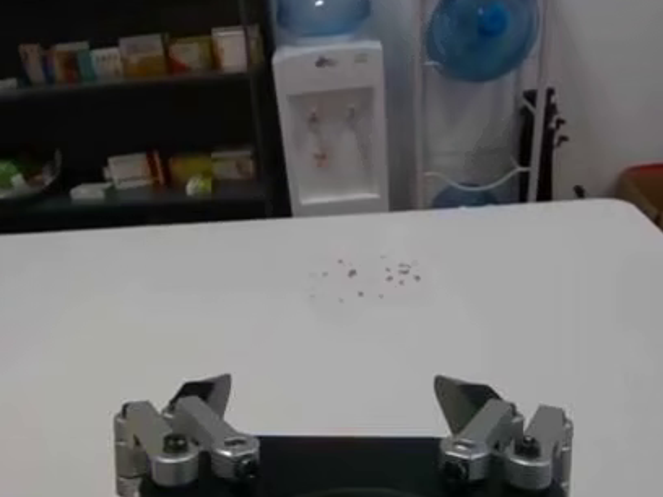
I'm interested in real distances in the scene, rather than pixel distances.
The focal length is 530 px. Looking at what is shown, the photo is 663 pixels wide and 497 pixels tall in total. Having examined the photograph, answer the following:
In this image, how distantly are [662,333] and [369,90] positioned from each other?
115.3cm

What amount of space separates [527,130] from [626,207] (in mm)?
1185

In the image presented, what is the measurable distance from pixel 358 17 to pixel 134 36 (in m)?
0.794

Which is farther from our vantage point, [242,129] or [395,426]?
[242,129]

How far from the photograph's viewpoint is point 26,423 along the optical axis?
1.349ft

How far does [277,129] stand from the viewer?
1826 mm

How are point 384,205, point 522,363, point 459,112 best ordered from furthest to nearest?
point 459,112, point 384,205, point 522,363

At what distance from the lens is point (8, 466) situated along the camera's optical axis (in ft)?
1.220

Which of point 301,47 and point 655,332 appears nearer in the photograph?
point 655,332

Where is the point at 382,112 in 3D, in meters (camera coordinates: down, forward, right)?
(-0.376, 1.494, 0.140)

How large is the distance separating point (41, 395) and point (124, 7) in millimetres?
1629

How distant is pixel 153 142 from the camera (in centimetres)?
190.5

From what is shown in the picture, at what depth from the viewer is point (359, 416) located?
0.391m

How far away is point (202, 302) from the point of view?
1.791ft

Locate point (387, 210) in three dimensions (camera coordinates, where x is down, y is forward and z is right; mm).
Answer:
(-115, 1631, 168)

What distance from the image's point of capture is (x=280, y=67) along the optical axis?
1429 mm

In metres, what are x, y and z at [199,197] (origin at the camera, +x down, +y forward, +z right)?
(-0.164, 1.703, -0.428)

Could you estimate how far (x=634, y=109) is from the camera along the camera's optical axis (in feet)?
6.013

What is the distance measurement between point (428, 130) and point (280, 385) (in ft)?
5.258

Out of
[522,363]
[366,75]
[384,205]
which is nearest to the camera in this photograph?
[522,363]

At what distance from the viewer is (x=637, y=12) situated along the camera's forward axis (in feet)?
5.569

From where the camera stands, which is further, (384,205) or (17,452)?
(384,205)

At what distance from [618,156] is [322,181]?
3.552 ft
